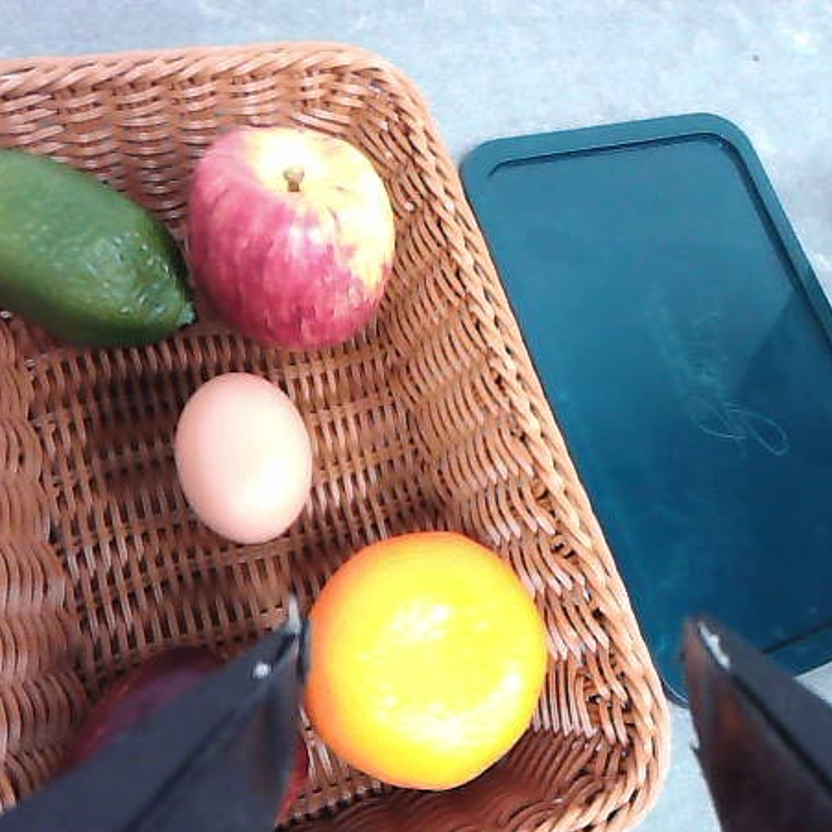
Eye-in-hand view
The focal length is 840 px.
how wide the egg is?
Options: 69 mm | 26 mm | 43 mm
43 mm
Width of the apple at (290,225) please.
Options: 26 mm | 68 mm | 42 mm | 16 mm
68 mm
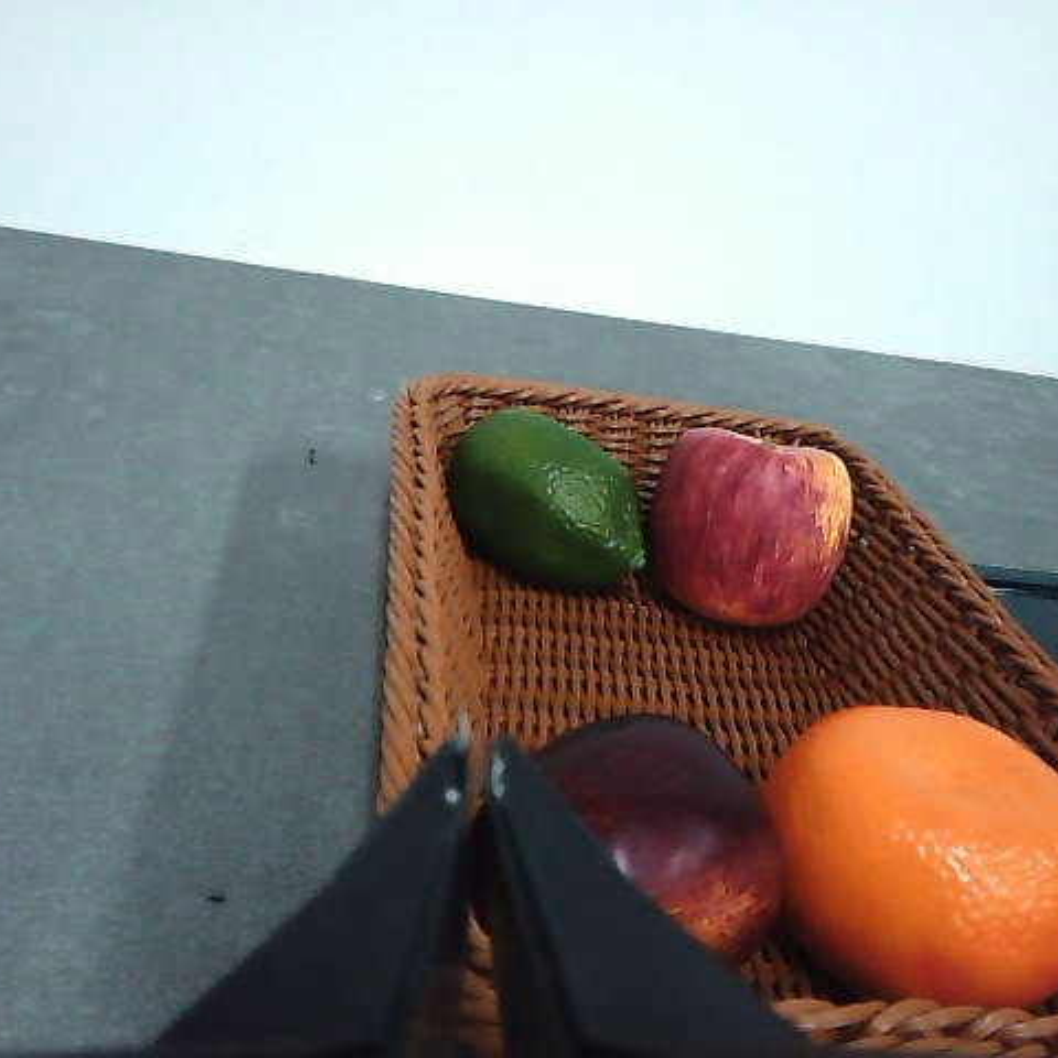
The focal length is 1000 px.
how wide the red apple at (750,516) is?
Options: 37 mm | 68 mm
68 mm
